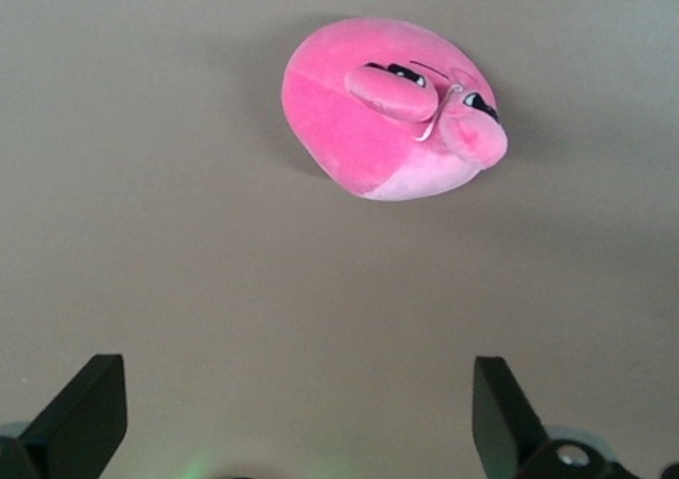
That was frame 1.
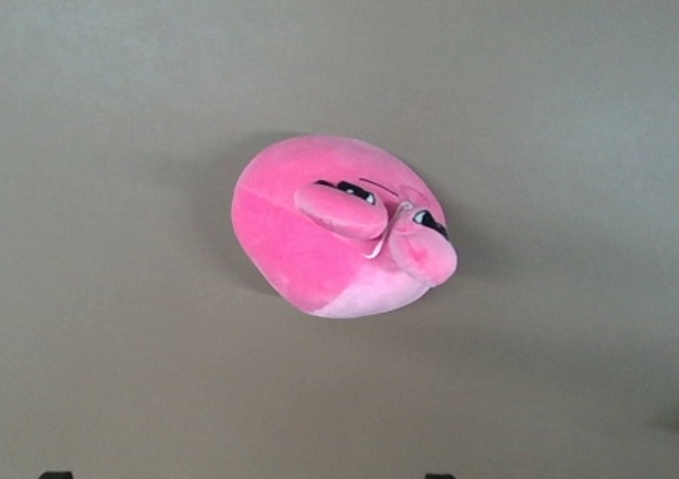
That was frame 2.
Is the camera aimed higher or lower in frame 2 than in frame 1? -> higher
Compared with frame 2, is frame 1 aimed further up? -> no
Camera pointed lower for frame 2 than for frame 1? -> no
